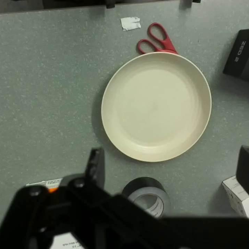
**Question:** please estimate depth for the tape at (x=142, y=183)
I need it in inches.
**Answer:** Maybe 24 in.

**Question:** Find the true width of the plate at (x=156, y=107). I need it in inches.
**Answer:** Probably around 10 in.

